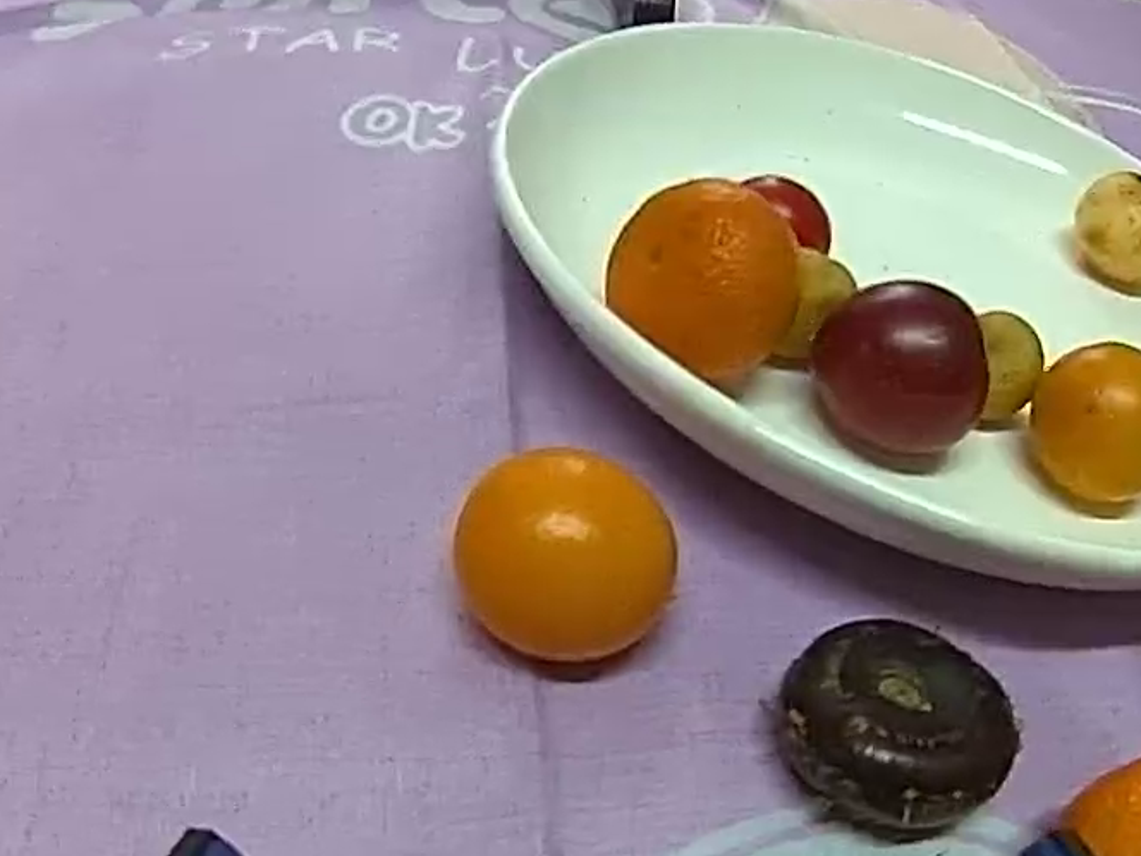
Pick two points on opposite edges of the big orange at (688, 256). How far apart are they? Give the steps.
True span ≈ 4.1 cm
Edges: (632, 217), (789, 327)
Apparent span = √((789 − 632)² + (327 − 217)²) = 192 px
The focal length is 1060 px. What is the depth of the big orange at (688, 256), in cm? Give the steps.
Depth = focal length × true span / apparent span = 1060 × 4.1 / 192 = 22.6 cm
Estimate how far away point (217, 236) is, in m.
0.256
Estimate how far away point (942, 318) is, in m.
0.216
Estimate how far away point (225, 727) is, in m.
0.169
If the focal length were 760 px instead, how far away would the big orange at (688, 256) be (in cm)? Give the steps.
Depth = focal length × true span / apparent span = 760 × 4.1 / 192 = 16.2 cm
